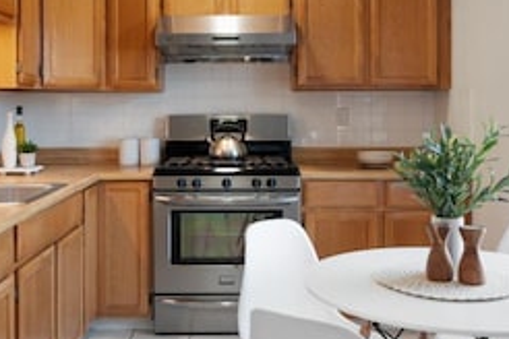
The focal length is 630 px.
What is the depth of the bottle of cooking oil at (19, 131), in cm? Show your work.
Opposite edges: (16, 106), (23, 151)
Physical size ~ 27.6 cm
Apparent size = sqrt((23 - 16)**2 + (151 - 106)**2) = 46 px
Depth = focal length * physical size / apparent size = 630 * 27.6 / 46 = 378.0 cm
